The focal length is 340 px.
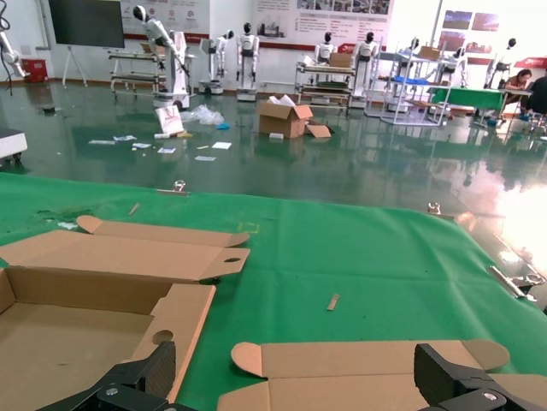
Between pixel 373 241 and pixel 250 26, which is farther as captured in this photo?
pixel 250 26

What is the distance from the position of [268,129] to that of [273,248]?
3.703 meters

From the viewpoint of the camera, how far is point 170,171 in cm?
296.7

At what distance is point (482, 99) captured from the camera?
15.348 ft

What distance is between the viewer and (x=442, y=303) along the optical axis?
471 millimetres

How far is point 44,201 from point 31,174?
250.6 cm

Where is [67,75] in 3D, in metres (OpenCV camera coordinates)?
(-3.561, -2.264, 5.687)

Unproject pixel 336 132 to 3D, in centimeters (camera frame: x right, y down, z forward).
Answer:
(81.8, -101.1, 449.5)

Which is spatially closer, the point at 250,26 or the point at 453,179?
the point at 453,179

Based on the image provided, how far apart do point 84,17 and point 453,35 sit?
5.732 m

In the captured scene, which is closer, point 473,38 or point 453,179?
point 453,179

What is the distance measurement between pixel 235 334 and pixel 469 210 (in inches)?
109.48

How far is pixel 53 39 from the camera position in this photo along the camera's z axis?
17.884 ft

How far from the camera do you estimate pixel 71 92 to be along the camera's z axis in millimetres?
5397

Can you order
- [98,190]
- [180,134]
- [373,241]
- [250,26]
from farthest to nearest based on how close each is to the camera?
[250,26]
[180,134]
[98,190]
[373,241]

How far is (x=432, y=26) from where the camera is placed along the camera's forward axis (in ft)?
16.633

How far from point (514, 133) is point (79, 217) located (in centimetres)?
614.8

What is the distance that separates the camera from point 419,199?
9.203ft

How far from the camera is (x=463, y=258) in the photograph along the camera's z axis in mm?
579

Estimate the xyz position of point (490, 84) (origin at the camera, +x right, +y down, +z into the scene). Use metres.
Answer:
(3.274, -1.879, 5.047)

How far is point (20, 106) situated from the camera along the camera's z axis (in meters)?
4.458

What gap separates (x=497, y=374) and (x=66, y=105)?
5.635 metres

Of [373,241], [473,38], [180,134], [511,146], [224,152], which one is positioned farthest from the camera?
[473,38]
